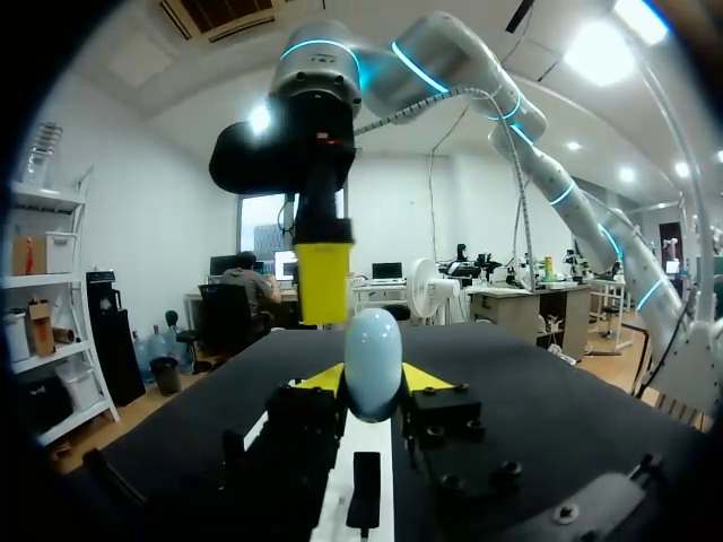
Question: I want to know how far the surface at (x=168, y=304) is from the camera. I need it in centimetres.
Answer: 171.5

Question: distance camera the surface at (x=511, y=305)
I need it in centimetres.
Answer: 133.5

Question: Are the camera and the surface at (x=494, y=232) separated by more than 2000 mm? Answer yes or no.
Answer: Yes.

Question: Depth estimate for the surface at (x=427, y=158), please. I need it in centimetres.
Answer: 275.5

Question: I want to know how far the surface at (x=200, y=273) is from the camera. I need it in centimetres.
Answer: 226.8

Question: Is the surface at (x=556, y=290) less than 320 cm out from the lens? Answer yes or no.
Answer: Yes.

